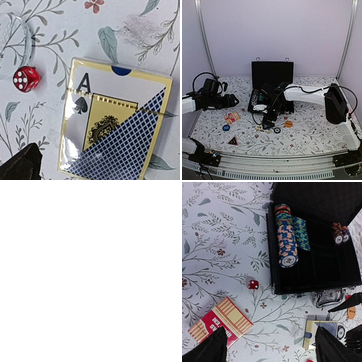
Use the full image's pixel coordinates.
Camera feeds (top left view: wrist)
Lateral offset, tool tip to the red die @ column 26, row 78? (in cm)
Left: 6.6 centimetres
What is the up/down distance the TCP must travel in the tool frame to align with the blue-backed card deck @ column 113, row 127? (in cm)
Up: 0.5 centimetres
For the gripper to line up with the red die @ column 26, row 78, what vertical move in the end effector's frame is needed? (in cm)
Up: 2.6 centimetres
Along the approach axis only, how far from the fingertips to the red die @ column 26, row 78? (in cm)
4.3 centimetres
